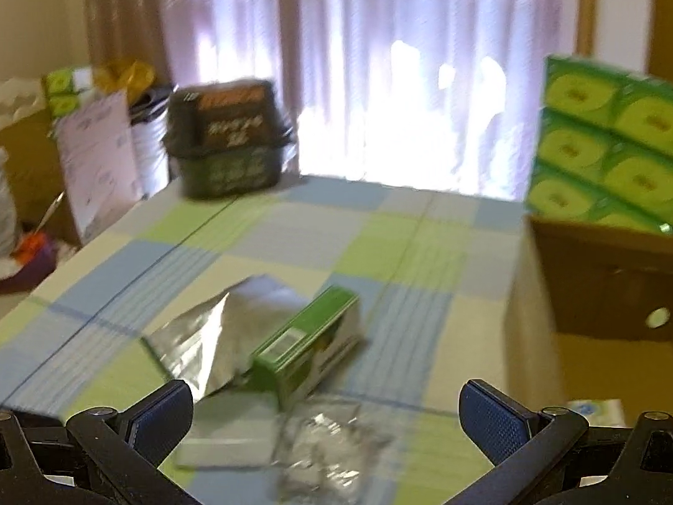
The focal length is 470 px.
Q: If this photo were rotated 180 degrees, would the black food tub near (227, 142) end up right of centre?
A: yes
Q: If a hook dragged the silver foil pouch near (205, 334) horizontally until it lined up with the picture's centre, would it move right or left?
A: right
